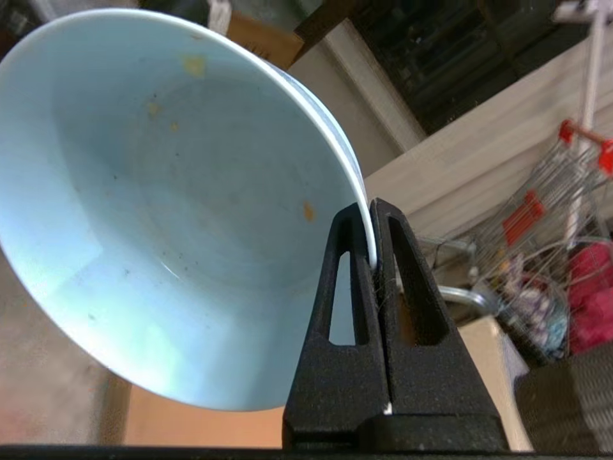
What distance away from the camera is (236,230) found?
7.35 inches

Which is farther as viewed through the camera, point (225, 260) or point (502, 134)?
point (502, 134)

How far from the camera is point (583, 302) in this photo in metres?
1.14

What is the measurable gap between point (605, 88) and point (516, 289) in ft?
2.36

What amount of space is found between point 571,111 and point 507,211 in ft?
1.35

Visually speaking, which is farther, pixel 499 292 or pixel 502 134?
pixel 502 134

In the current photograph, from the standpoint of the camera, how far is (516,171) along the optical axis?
4.814 feet

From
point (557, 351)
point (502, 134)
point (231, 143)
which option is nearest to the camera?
point (231, 143)

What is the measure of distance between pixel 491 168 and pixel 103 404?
4.634 feet

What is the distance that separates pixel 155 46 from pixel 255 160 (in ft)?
0.17

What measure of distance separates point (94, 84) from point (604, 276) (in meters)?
1.35

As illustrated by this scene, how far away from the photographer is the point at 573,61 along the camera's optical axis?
4.270 feet

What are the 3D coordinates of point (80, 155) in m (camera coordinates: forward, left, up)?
(0.156, 0.083, 0.027)

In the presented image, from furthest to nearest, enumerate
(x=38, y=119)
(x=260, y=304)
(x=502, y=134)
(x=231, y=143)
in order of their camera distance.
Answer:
1. (x=502, y=134)
2. (x=260, y=304)
3. (x=231, y=143)
4. (x=38, y=119)

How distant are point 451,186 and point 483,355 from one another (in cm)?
74.1

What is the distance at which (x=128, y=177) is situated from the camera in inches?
6.81

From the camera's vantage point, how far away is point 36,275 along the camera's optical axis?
0.15 meters

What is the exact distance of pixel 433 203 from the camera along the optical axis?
1613mm

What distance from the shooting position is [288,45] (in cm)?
143.0

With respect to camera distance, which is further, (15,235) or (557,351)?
(557,351)

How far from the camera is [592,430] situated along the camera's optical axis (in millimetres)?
758

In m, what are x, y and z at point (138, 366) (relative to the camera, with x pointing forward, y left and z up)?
(0.159, 0.063, -0.052)

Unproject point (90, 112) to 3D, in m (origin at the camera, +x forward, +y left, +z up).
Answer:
(0.146, 0.074, 0.040)
